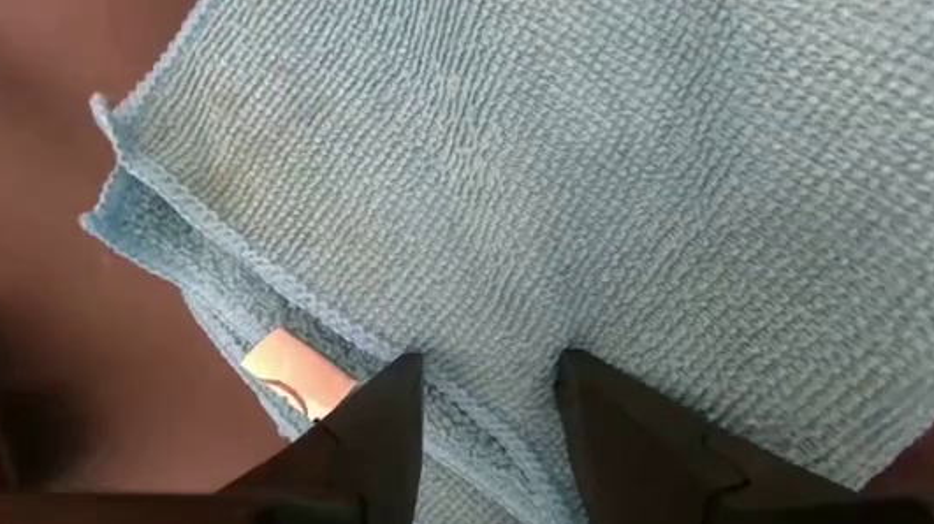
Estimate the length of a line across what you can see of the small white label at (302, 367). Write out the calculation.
Actual size ≈ 1.2 cm
Edge pixels: (283, 394), (315, 350)
Size in pixels = √((315 - 283)² + (394 - 350)²) = 54 px
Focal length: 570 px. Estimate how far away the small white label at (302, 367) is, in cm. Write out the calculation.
Depth = focal length × actual size / size in pixels = 570 × 1.2 / 54 = 12.7 cm
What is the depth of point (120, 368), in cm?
14.7
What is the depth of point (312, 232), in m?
0.117
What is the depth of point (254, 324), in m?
0.125
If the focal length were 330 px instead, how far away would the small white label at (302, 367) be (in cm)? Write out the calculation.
Depth = focal length × actual size / size in pixels = 330 × 1.2 / 54 = 7.3 cm
